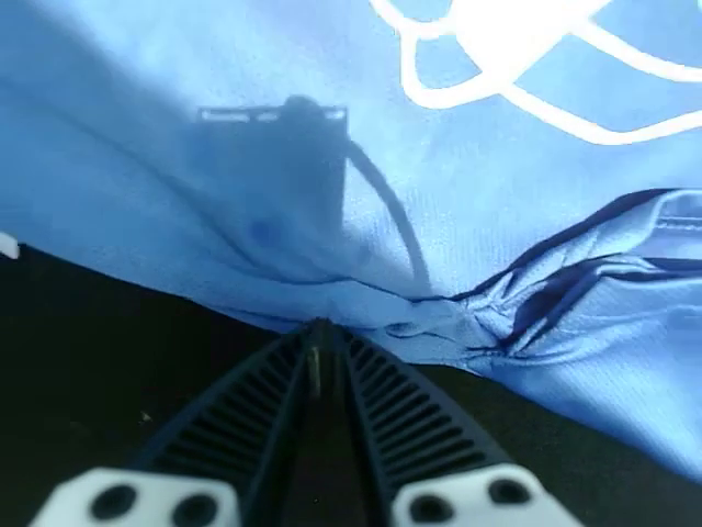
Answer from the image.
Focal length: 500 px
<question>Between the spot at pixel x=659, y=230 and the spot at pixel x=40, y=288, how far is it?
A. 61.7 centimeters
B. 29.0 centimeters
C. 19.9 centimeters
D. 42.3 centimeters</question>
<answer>C.</answer>
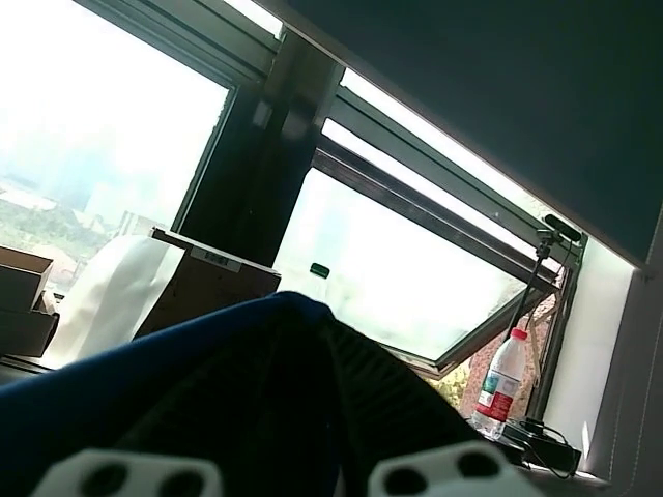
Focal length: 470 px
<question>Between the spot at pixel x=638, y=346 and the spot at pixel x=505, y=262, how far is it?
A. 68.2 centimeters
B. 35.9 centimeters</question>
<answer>B.</answer>
